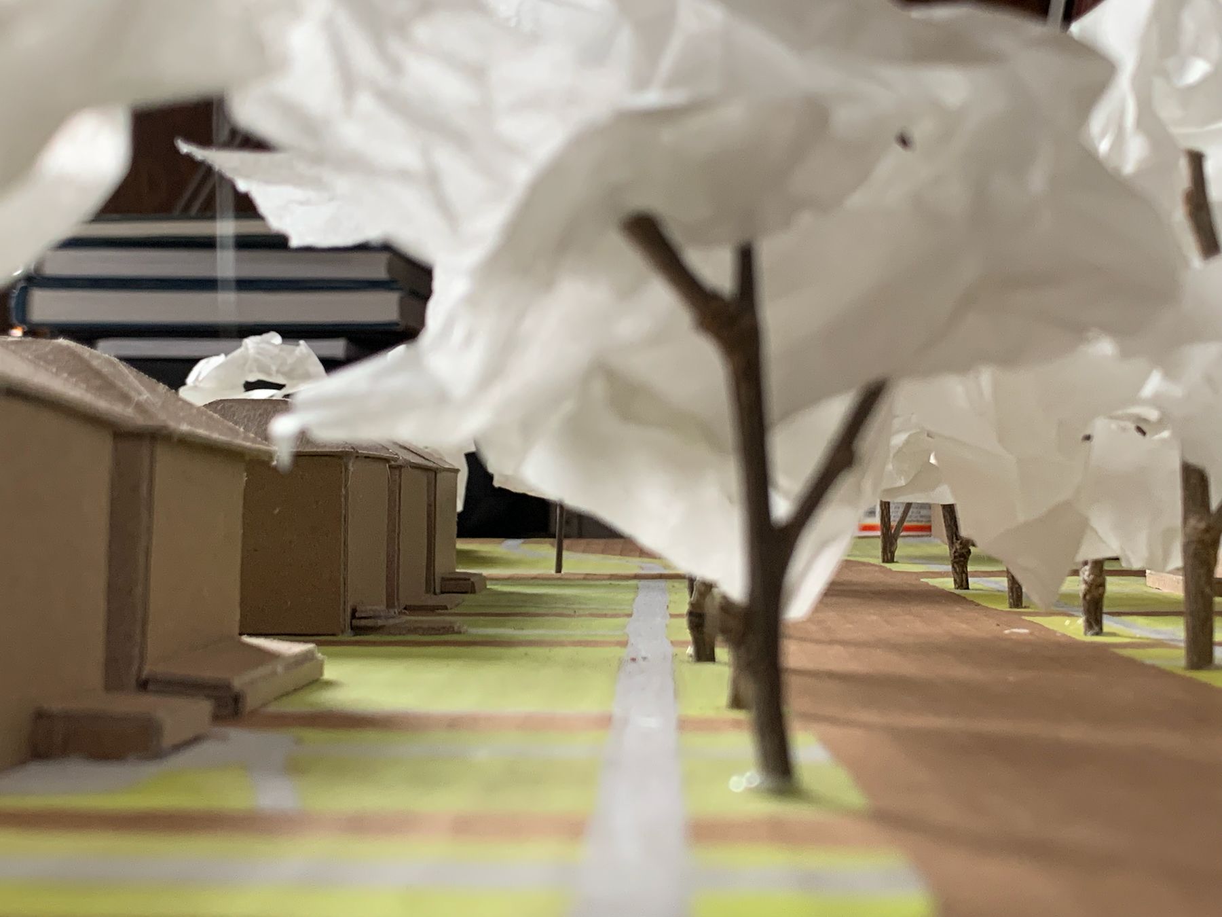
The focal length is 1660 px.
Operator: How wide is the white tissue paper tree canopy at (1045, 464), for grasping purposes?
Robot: 7.2 cm
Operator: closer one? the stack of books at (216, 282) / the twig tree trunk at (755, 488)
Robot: the twig tree trunk
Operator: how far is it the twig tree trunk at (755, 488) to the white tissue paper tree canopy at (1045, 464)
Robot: 12.9 cm
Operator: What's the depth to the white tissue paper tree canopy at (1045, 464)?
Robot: 40.1 cm
